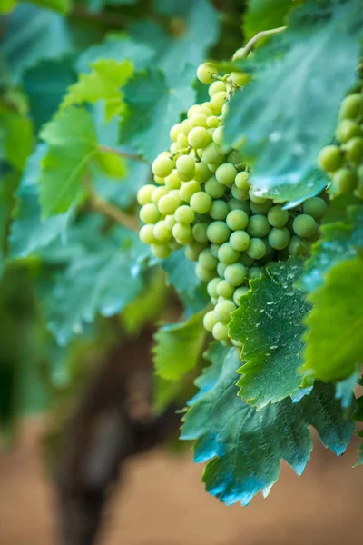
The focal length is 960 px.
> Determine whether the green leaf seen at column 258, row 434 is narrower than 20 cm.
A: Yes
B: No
A
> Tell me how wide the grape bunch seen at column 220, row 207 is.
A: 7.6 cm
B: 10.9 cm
B
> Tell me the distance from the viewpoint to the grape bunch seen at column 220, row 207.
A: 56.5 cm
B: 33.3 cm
A
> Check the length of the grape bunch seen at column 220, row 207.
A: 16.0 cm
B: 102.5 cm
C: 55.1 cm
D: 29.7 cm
A
